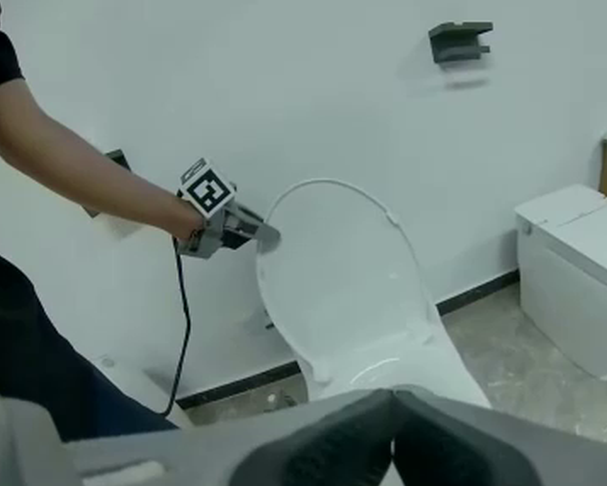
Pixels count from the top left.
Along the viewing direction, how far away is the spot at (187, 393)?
123.1 centimetres.
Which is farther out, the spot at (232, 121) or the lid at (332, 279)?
The spot at (232, 121).
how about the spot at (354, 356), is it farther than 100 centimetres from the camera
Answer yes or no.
No.
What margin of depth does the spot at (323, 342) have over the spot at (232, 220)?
15.0 centimetres.
